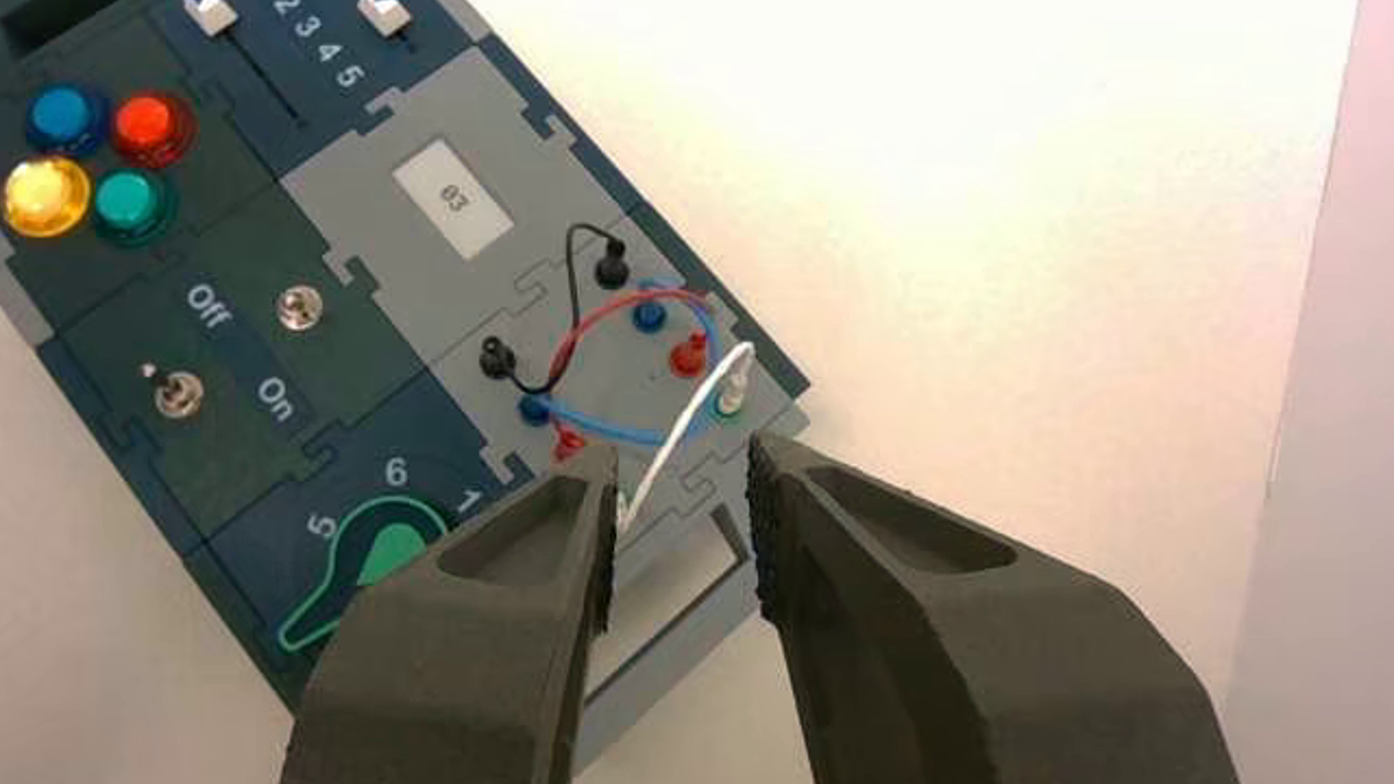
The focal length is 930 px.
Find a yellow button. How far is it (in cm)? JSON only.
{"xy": [49, 186], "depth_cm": 35.8}
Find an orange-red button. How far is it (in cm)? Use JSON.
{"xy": [151, 138], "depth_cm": 36.6}
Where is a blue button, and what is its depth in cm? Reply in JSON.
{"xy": [62, 120], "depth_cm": 36.6}
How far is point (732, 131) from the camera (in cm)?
48.8
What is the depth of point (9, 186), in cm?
35.7
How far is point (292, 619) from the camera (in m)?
0.31
